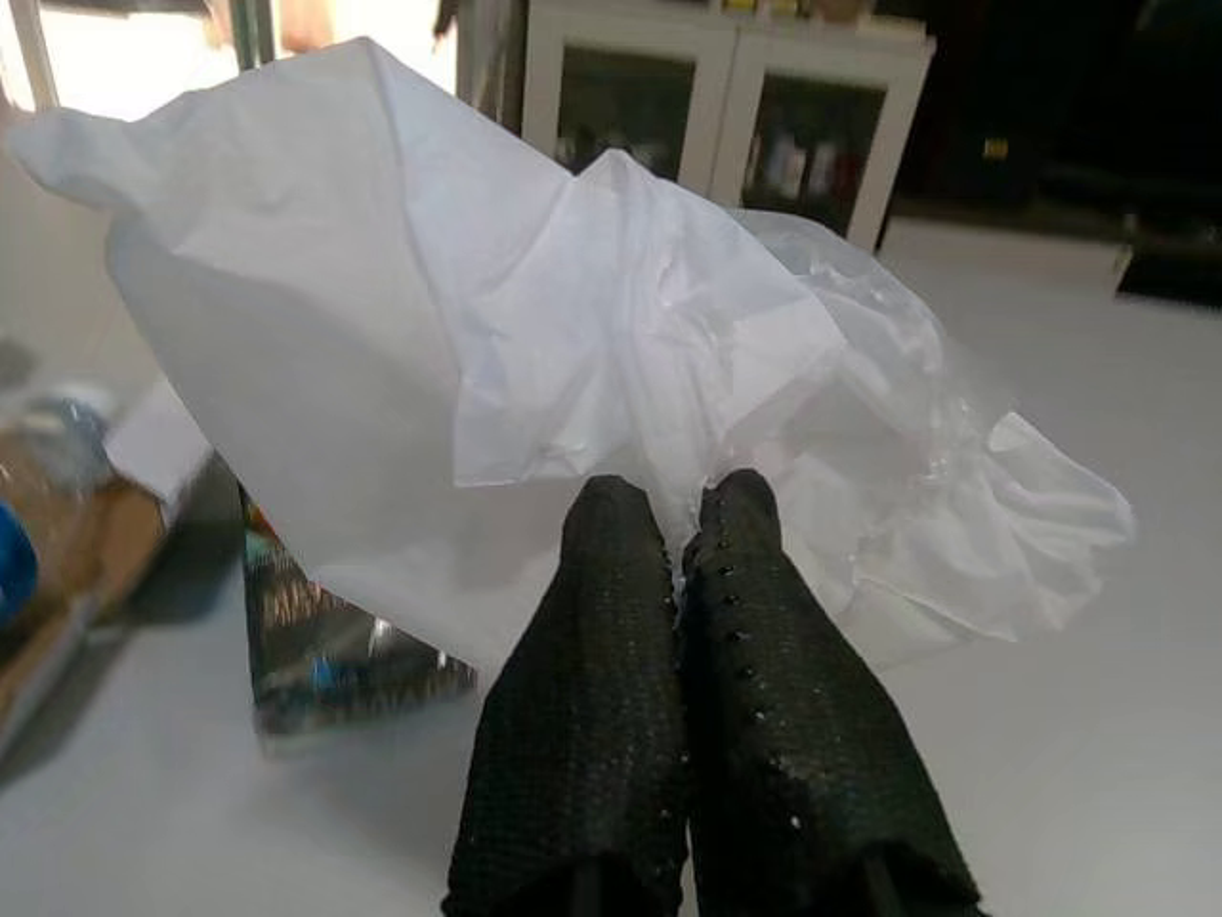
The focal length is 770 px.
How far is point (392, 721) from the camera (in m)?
0.197
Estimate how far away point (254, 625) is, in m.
0.192
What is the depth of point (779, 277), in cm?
11.4
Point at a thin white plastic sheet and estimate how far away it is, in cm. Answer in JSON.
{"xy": [417, 325], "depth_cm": 10.8}
